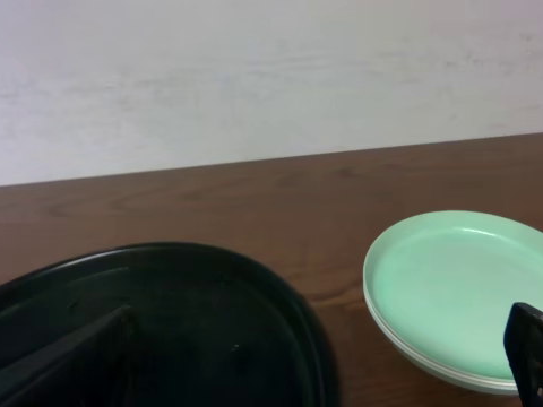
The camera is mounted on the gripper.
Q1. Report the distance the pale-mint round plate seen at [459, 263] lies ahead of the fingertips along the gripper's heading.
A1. About 224 millimeters, forward only.

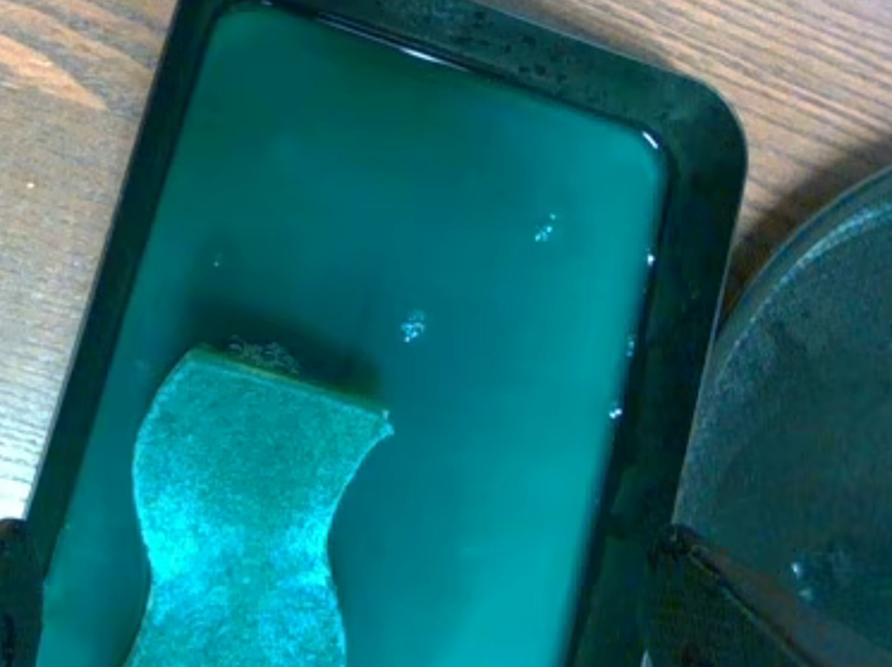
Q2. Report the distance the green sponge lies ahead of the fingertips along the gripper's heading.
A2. About 114 millimeters, forward only.

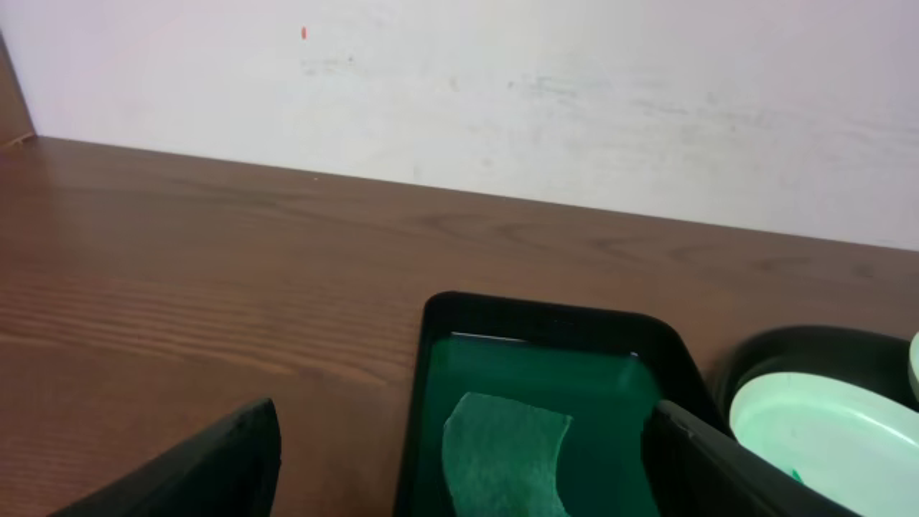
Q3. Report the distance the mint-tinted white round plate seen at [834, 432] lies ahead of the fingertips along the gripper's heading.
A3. About 162 millimeters, forward only.

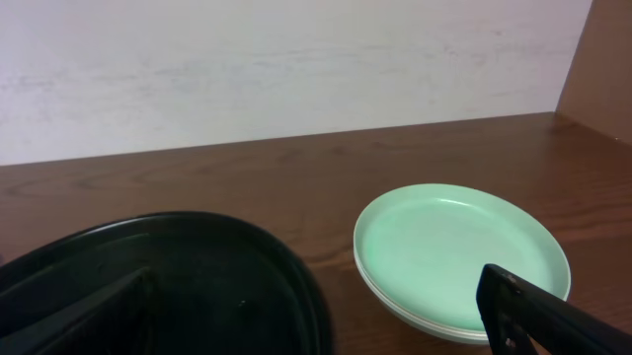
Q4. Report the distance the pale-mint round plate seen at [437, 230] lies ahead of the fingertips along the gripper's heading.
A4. About 225 millimeters, forward only.

